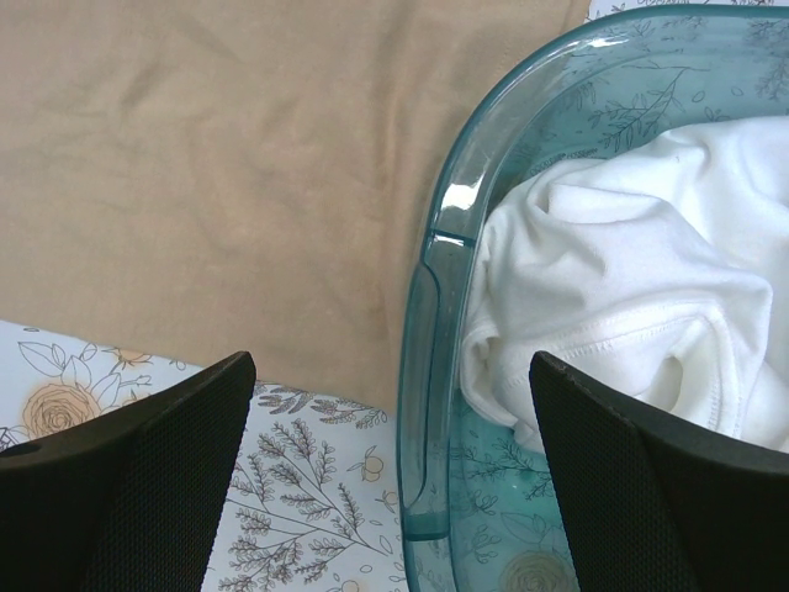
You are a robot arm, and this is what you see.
Prompt: Right or left — which way should the gripper go to back away from the tan cloth seen at (220, 165)? Answer in JSON.
Response: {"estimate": "right"}

Prompt: which direction should the gripper slide sideways so it gets farther from the pale cloth seen at (634, 265)? Answer in JSON.
Response: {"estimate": "left"}

Prompt: With the tan cloth seen at (220, 165) as the destination, does the pale cloth seen at (634, 265) travel closer to the camera or farther from the camera? Answer in JSON.
Response: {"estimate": "farther"}

Prompt: Taking the pale cloth seen at (634, 265) as the starting point, is the tan cloth seen at (220, 165) up or down in the frame? Answer in JSON.
Response: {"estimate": "up"}

